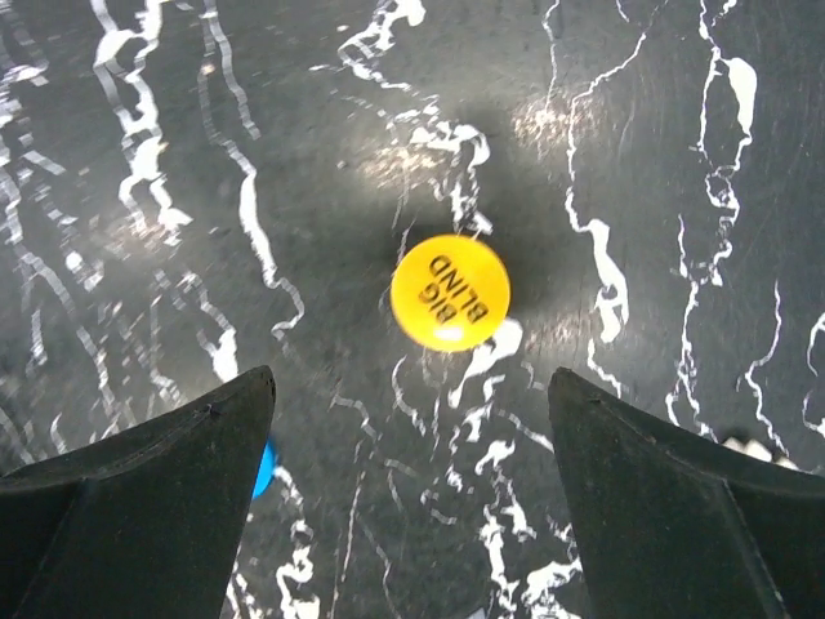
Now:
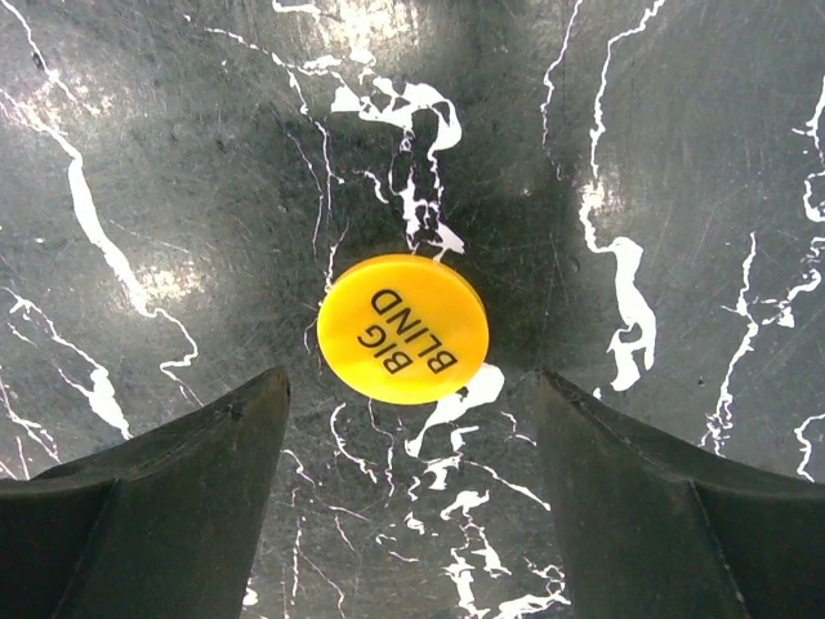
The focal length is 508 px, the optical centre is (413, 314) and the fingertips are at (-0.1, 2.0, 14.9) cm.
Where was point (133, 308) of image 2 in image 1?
[263, 281]
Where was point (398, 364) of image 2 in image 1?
[447, 315]
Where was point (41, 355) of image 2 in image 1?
[190, 320]
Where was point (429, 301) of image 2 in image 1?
[469, 266]
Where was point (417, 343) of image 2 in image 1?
[460, 298]
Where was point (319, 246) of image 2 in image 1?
[396, 231]
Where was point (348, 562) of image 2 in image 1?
[396, 525]
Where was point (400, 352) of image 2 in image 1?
[448, 304]
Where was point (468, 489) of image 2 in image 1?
[497, 439]
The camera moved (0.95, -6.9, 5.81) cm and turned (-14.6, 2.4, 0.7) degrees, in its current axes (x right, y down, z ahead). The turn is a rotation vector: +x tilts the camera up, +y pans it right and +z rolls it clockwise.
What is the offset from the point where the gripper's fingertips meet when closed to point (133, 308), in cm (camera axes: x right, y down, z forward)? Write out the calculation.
Match in image 1: (263, 281)
Lens distortion: small
With the camera's turn undone = (263, 281) rotated by (14.6, -2.4, -0.7) degrees = (230, 147)
Parallax in y = 147 - 308 = -161 px
Pixels from centre = 147 - 314 = -167 px
Depth = (focal length * move down - pixels from centre * move ahead) / parallax = (508 * (-6.9) - (-167) * 5.81) / (-161) = (-3505.2 - (-970.27)) / (-161) = -2534.93 / (-161) = 15.7 cm
Right of the camera = (x - centre x) * depth / focal length = (133 - 413) * 15.7 / 508 = -8.7 cm
Down from the camera = (y - centre y) * depth / focal length = (308 - 314) * 15.7 / 508 = -0.2 cm
Offset = (right, down, depth) - fingertips = (-8.7, -0.2, 15.7) - (-0.1, 2.0, 14.9) = (-8.6, -2.2, 0.8) cm
Between the fingers? no
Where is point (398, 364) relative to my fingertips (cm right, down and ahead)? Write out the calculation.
Match in image 1: (447, 315)
Lens distortion: small
With the camera's turn undone = (447, 315) rotated by (14.6, -2.4, -0.7) degrees = (426, 183)
Parallax in y = 183 - 364 = -181 px
Pixels from centre = 183 - 314 = -131 px
Depth = (focal length * move down - pixels from centre * move ahead) / parallax = (508 * (-6.9) - (-131) * 5.81) / (-181) = (-3505.2 - (-761.11)) / (-181) = -2744.09 / (-181) = 15.2 cm
Right of the camera = (x - centre x) * depth / focal length = (398 - 413) * 15.2 / 508 = -0.4 cm
Down from the camera = (y - centre y) * depth / focal length = (364 - 314) * 15.2 / 508 = 1.5 cm
Offset = (right, down, depth) - fingertips = (-0.4, 1.5, 15.2) - (-0.1, 2.0, 14.9) = (-0.3, -0.5, 0.3) cm
Between the fingers? maybe
